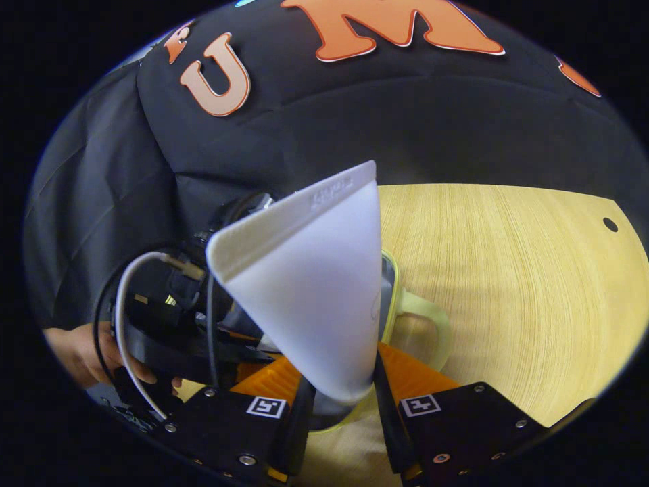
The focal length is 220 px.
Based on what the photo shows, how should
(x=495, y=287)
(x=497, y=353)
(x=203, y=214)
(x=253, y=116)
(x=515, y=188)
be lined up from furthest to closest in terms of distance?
(x=203, y=214) → (x=253, y=116) → (x=515, y=188) → (x=495, y=287) → (x=497, y=353)

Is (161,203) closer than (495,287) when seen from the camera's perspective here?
No

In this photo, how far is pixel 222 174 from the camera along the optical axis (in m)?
0.652

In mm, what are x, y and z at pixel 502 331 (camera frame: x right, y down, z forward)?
(219, 122, 181)

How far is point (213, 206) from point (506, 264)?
878 mm

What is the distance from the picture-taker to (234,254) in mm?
47

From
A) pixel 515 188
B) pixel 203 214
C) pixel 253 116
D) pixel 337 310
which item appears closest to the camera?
pixel 337 310

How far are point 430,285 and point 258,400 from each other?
0.283 m

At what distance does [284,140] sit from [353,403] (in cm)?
56.4

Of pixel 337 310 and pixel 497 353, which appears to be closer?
pixel 337 310

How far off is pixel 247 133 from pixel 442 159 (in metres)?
0.483

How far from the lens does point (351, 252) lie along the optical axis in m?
0.075

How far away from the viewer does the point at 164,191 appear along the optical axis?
0.651 metres

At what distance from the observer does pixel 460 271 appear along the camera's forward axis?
0.907 feet

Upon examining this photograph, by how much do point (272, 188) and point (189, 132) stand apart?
1.247ft

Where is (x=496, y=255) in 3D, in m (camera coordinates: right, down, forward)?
(0.270, 0.019, 0.265)

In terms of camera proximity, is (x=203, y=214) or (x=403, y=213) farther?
(x=203, y=214)

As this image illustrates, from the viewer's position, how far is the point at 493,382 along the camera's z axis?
13.7 cm

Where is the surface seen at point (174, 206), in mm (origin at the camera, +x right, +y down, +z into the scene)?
(-595, -169, 704)

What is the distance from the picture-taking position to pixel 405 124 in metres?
0.345

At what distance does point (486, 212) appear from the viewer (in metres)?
0.337

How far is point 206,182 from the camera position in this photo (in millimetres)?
678

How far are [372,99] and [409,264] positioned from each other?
13.86 inches
